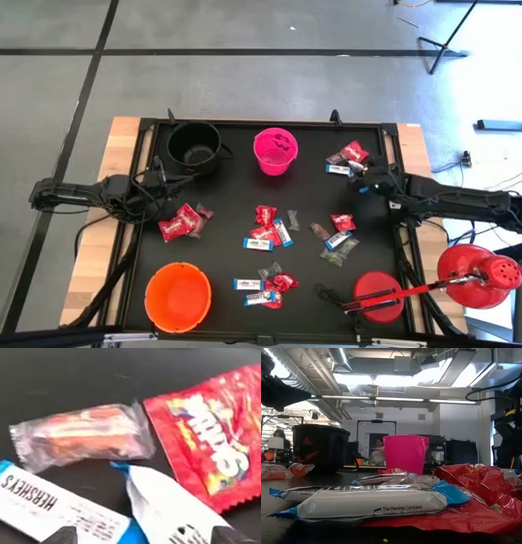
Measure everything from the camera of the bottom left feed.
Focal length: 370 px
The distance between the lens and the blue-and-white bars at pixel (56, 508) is 7in.
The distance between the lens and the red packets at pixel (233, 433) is 8in.
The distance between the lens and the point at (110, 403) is 9in.
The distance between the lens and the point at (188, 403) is 9in.
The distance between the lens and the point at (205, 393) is 9in.
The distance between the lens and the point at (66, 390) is 9in.
